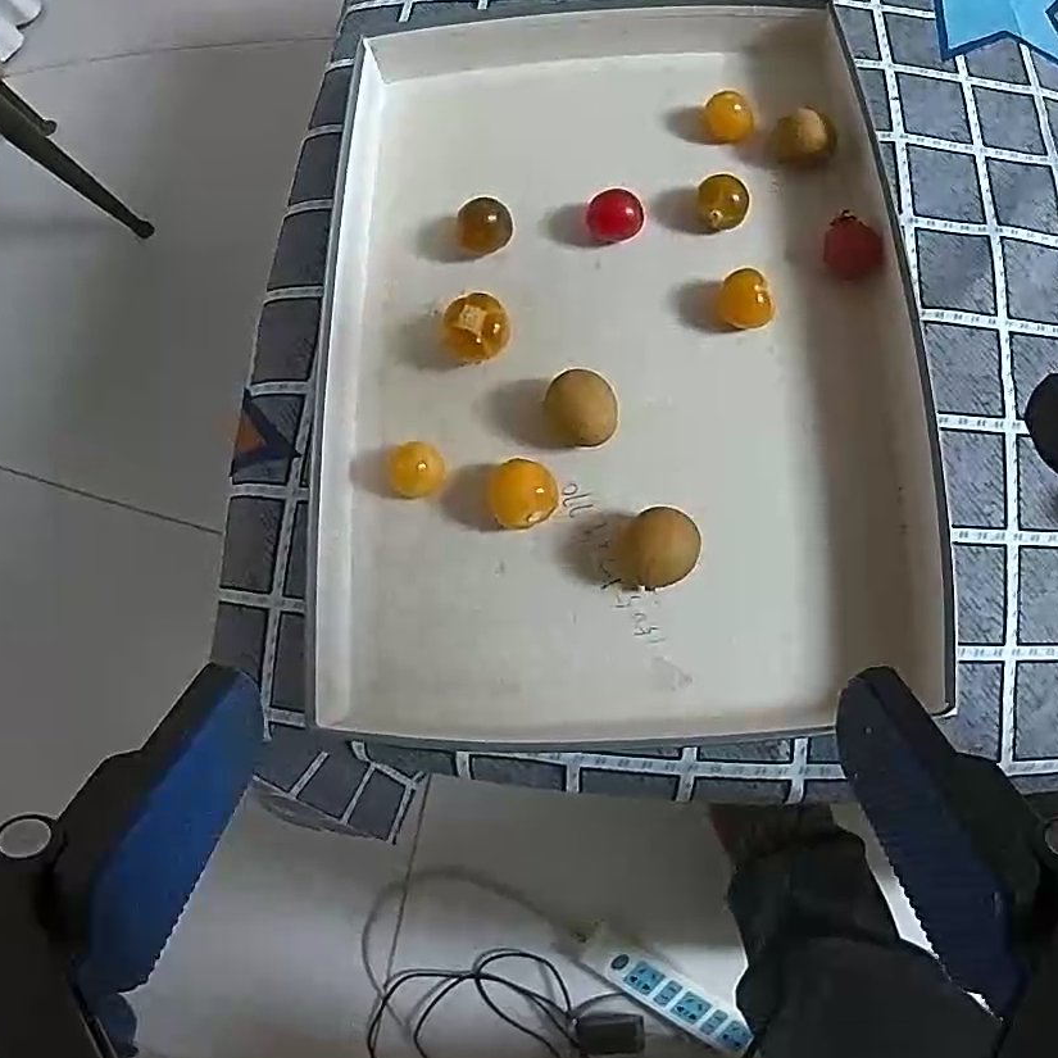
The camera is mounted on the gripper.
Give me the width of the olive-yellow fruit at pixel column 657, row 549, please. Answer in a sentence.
From the image, the width of the olive-yellow fruit at pixel column 657, row 549 is estimated at 0.027 m.
